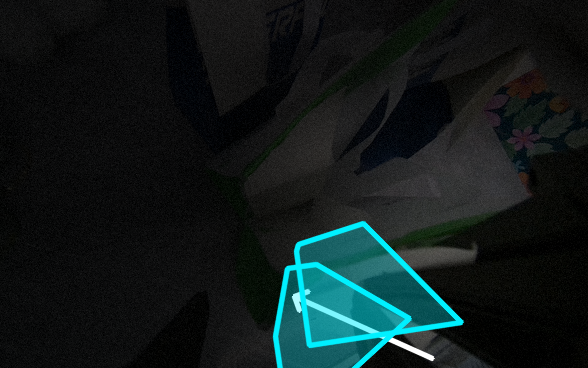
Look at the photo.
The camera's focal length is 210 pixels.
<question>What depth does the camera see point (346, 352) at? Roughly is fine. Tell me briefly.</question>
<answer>From the lens, point (346, 352) is about 321 millimetres away.</answer>
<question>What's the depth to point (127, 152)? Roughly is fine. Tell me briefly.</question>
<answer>The distance from the camera to point (127, 152) is 317 millimetres.</answer>
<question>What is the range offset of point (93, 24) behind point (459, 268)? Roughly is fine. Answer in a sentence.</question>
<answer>Point (93, 24) sits deeper in the scene than point (459, 268), by 254 millimetres.</answer>
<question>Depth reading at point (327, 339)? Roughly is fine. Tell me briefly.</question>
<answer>Looking through the camera, point (327, 339) is about 319 millimetres away.</answer>
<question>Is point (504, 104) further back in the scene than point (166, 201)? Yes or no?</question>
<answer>yes</answer>
